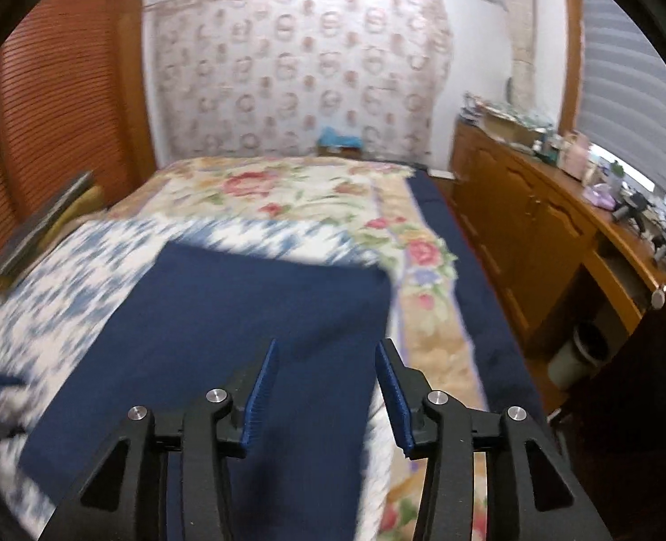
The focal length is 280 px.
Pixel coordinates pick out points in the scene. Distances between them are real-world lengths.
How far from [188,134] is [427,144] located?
74.74 inches

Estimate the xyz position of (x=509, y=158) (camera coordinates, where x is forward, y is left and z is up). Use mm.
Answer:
(1132, -921, 582)

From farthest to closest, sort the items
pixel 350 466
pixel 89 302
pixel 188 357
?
pixel 89 302
pixel 188 357
pixel 350 466

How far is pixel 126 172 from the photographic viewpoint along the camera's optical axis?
106.2 cm

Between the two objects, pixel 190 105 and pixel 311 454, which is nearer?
pixel 311 454

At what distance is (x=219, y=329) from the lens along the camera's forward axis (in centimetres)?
21.6

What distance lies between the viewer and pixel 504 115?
1.096 meters

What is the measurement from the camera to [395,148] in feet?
6.212

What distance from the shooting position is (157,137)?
1.816 metres

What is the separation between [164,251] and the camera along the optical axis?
0.990ft

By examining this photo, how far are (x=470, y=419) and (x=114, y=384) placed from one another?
0.844 feet

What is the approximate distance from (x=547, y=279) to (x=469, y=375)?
2.544 feet

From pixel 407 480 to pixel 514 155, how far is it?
1423mm

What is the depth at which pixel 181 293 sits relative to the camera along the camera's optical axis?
0.826ft

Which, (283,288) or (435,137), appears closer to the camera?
(283,288)

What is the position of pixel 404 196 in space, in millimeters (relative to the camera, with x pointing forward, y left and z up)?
(1075, -292, 303)

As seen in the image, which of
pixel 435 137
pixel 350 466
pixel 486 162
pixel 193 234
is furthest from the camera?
pixel 435 137

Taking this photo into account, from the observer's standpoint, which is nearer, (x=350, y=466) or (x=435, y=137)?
(x=350, y=466)

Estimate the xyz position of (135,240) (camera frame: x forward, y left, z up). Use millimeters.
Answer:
(336, 297, 47)

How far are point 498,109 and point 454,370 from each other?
1.549m

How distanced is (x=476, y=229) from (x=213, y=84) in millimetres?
2142

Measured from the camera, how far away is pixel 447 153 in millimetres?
1912

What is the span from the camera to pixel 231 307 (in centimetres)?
23.5
